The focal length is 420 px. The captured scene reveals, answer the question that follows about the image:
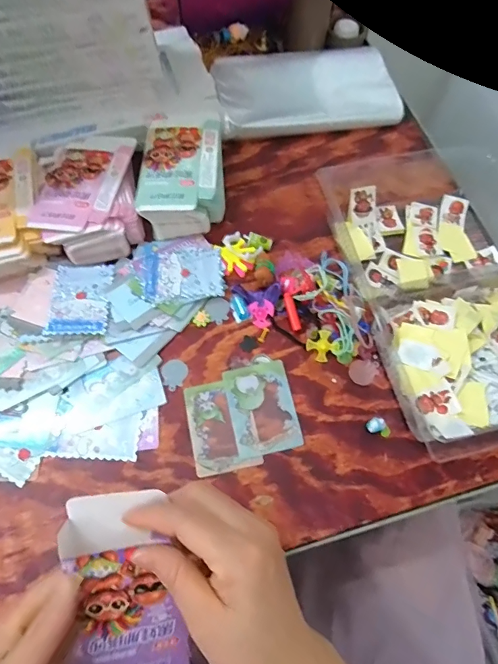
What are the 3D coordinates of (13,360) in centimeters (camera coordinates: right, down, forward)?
(-23.8, 2.8, 42.7)

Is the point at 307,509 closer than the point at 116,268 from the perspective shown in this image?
Yes

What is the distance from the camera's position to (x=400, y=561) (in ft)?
1.475

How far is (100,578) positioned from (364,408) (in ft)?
0.890

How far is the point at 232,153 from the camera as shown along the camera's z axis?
562 millimetres

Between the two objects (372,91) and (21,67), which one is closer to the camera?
(21,67)

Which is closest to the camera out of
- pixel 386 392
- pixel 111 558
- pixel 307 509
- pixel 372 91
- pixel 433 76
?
pixel 111 558

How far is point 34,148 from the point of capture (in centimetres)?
50.5

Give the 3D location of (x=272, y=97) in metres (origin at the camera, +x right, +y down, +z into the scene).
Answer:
(0.033, -0.326, 0.586)

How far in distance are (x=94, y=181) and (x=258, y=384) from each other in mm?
292

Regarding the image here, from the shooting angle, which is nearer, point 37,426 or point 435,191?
point 37,426

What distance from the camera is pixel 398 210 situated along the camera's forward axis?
0.518m

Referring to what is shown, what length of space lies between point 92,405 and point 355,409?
26.0cm

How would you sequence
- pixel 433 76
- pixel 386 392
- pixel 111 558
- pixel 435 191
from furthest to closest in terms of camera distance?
pixel 433 76, pixel 435 191, pixel 386 392, pixel 111 558

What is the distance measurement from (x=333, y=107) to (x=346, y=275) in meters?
0.277

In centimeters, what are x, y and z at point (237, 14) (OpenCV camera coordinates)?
(-1.8, -48.4, 64.3)

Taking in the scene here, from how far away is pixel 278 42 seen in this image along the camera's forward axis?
2.146 ft

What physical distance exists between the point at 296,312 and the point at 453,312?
15.4 centimetres

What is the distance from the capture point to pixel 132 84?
1.677ft

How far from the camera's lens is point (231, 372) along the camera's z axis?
1.413 ft

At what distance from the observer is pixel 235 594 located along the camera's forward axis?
0.228m

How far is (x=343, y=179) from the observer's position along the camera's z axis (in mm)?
532

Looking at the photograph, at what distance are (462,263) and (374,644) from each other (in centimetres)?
41.0
